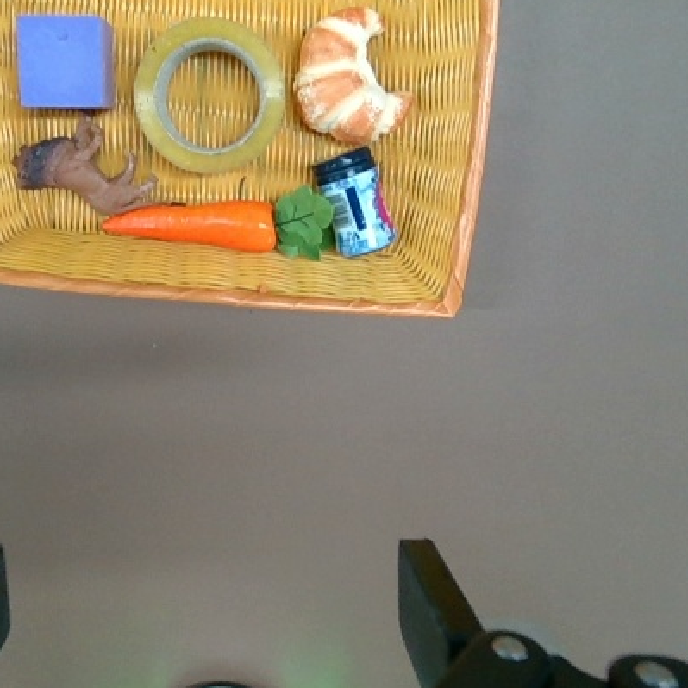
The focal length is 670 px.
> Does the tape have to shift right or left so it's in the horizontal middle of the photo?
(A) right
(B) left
(A) right
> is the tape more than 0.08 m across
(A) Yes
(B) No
(A) Yes
